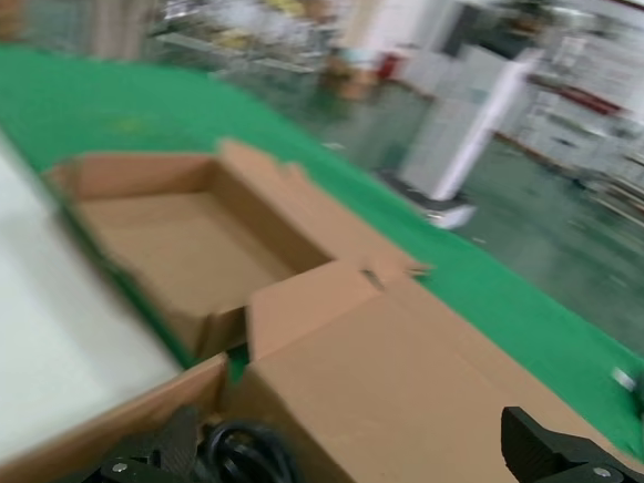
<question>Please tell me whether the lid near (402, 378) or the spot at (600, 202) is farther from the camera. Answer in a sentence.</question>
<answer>The spot at (600, 202) is more distant.</answer>
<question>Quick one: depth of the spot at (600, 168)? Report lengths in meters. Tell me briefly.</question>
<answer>Estimated at 5.40 m.</answer>
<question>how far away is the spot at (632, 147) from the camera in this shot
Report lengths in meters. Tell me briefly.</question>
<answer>Depth: 5.20 m.</answer>
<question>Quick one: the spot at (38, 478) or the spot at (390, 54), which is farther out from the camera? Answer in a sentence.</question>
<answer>That's the spot at (390, 54).</answer>
